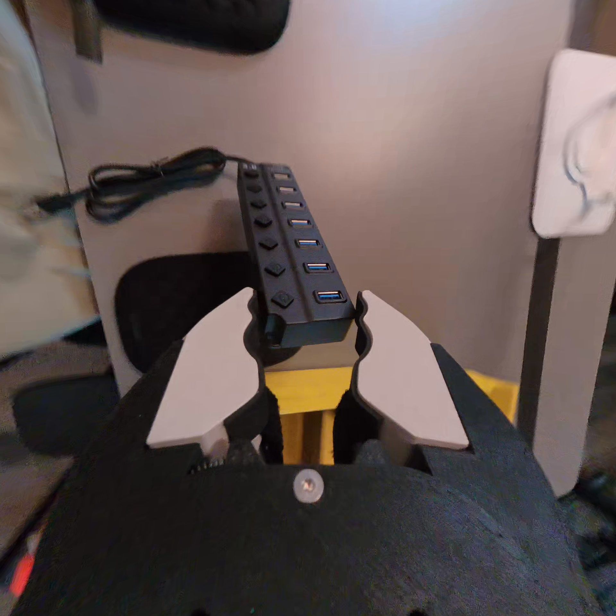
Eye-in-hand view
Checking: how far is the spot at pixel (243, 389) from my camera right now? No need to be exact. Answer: 3 in.
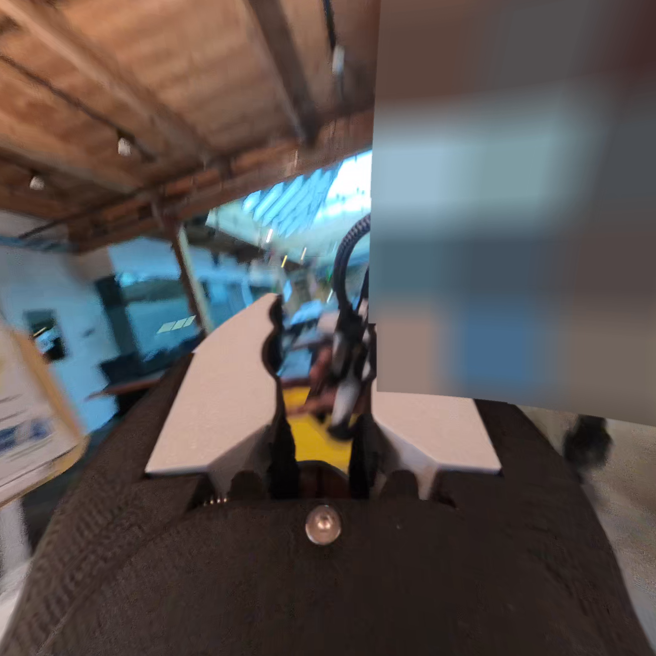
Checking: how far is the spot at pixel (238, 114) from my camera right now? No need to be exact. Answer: 138 in.
